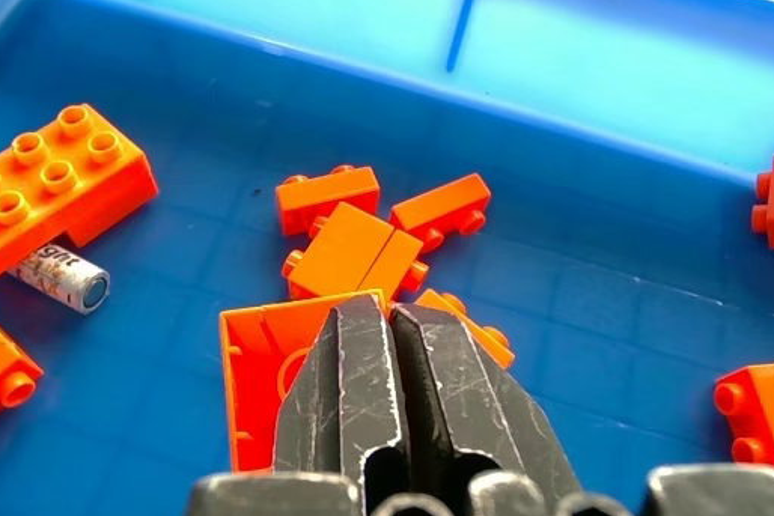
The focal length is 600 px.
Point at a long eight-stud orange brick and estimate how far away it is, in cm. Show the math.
Position in the image: (27, 191)
Opposite edges: (1, 152), (53, 240)
Apparent size = √((53 − 1)² + (240 − 152)²) = 102 px
Real size ≈ 3.0 cm
Depth = focal length × real size ÷ apparent size = 600 × 3.0 ÷ 102 = 17.6 cm
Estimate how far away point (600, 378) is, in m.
0.175
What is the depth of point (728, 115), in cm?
19.6
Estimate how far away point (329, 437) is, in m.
0.068
